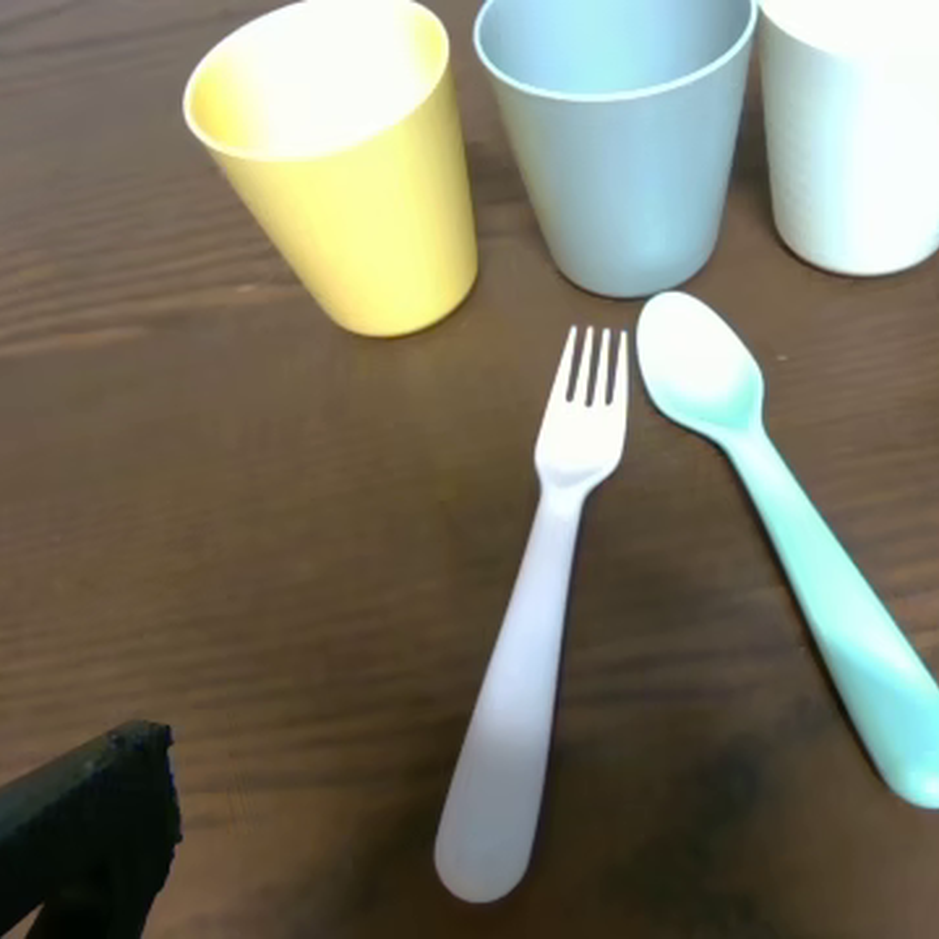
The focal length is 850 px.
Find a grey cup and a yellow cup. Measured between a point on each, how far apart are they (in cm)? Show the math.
Grey cup: pixel (616, 69), depth ~ 27.4 cm
Yellow cup: pixel (319, 95), depth ~ 26.6 cm
Difference in the image plane ~ 9.5 cm
Depth difference = 27.4 - 26.6 = 0.8 cm
Distance = sqrt(difference in the image plane**2 + depth difference**2) = sqrt(9.5**2 + 0.8**2) = 9.5 cm
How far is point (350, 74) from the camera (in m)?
0.27
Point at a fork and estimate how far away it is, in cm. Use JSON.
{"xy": [489, 822], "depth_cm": 19.5}
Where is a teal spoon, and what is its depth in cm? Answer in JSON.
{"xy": [702, 376], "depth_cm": 25.4}
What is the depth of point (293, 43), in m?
0.25
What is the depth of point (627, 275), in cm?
27.3
